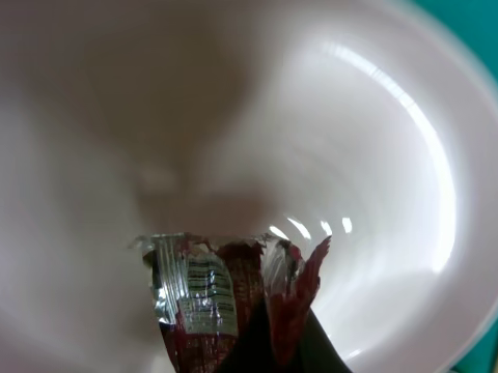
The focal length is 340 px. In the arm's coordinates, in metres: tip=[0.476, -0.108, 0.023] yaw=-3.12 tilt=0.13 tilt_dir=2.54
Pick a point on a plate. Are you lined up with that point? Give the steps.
Plate: at (302, 120)
Where the gripper would land: (273, 248)
Gap right in the image ≈ 0.009 m
Gap up in the image ≈ 0.046 m
Image right, in the arm's axes = (cos(yaw), sin(yaw)) = (cos(-3.12), sin(-3.12)) = (-1.000, -0.022)
Image up, in the arm's axes = (-sin(yaw), cos(yaw)) = (0.022, -1.000)
Move = gap right × image right + gap up × image up = 0.009 × (-1.000, -0.022) + 0.046 × (0.022, -1.000) = (-0.008, -0.046) m
Target = tip + move = (0.476, -0.108) + (-0.008, -0.046) = (0.468, -0.154) m
Distance to move = √((-0.008)² + (-0.046)²) = 0.047 m
Lined up (within 0.02 m)? 0.047 ≥ 0.02, so no
